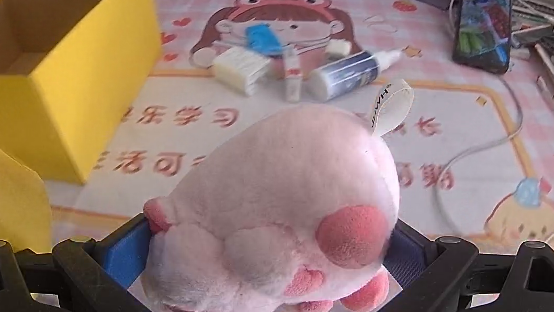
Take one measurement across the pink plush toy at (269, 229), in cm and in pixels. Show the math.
Real size ≈ 5.9 cm
Edge pixels: (257, 121), (278, 308)
Size in the image = √((278 - 257)² + (308 - 121)²) = 188 px
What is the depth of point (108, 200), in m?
0.307
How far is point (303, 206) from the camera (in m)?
0.102
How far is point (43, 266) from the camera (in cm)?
7.7
